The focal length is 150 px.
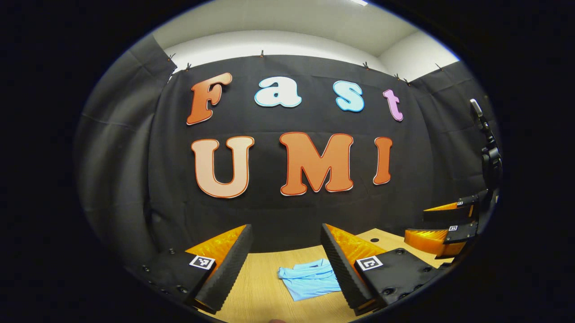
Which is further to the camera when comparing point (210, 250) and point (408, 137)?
point (408, 137)

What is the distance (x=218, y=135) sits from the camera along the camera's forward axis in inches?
25.02

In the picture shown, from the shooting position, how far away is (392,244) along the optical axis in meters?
0.521

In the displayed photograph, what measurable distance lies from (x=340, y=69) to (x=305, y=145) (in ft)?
2.265

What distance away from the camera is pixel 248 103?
651 millimetres

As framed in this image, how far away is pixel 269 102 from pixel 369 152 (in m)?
0.619

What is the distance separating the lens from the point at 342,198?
26.84 inches

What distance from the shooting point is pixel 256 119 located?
642mm

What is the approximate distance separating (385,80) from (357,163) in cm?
91.4

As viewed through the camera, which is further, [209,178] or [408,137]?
[408,137]

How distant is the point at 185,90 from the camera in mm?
654

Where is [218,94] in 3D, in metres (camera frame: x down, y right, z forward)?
(-0.439, -0.377, 0.643)

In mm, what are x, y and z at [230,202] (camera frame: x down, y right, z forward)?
(204, -267, 614)

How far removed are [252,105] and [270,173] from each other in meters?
0.396

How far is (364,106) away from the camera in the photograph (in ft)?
2.340

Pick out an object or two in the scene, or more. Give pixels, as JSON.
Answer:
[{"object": "shirt", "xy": [308, 280]}]

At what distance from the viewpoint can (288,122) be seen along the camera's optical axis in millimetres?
651

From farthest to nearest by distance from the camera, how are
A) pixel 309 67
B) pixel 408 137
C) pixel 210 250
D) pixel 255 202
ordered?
pixel 408 137, pixel 309 67, pixel 255 202, pixel 210 250
